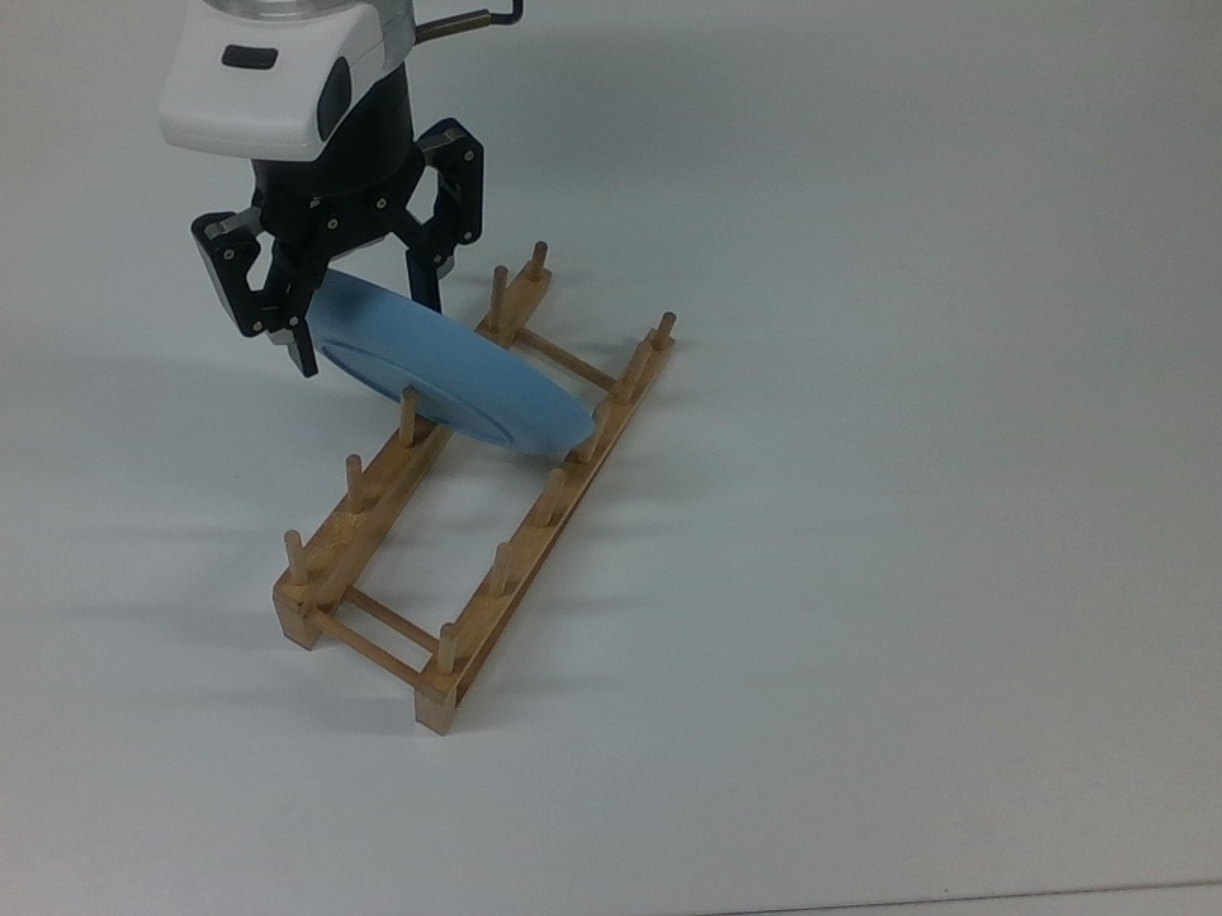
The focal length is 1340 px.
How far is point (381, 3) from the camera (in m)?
0.52
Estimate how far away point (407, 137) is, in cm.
59.0
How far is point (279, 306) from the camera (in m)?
0.64
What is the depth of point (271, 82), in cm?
49.7
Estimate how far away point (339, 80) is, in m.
0.51
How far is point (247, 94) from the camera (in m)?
0.50
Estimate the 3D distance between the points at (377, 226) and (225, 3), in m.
0.15
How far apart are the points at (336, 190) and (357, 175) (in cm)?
1.1
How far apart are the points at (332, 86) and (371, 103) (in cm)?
5.2
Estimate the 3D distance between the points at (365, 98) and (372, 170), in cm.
3.6
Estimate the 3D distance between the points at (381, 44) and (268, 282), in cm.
15.8
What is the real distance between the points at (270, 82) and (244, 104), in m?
0.01
